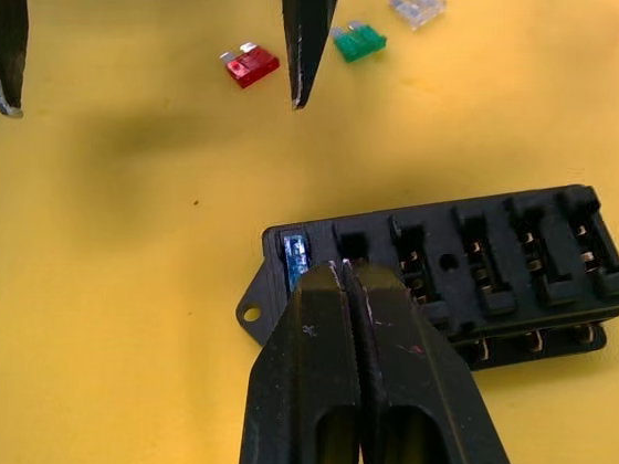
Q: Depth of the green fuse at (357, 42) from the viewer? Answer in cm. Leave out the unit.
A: 17.5
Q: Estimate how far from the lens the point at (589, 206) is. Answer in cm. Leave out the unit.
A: 11.4
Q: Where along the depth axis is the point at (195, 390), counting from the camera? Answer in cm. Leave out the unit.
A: 12.3
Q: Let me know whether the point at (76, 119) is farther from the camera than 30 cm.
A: no
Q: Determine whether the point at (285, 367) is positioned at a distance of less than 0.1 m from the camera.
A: yes
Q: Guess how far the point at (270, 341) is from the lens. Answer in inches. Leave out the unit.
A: 2.8
